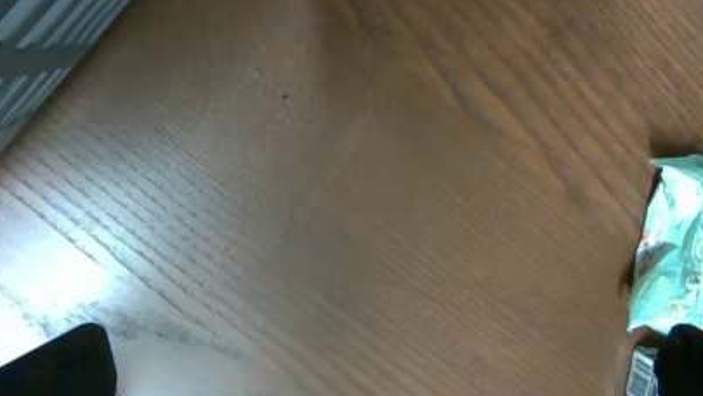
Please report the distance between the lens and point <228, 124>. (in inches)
11.6 in
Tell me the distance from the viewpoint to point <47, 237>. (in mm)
289 mm
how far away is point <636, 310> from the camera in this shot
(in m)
0.328 m
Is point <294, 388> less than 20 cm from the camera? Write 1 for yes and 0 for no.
0
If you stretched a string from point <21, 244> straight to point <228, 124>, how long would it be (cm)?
11.6 cm
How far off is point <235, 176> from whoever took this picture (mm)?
299 mm
